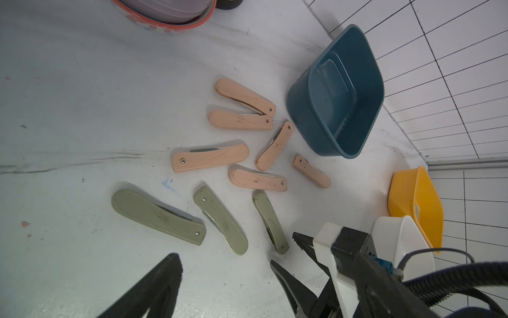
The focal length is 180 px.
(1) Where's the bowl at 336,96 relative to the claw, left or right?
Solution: right
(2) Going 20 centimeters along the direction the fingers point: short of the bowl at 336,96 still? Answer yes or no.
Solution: Yes
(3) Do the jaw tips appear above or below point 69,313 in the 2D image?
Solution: Above
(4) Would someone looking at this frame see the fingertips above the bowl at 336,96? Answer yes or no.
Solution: No
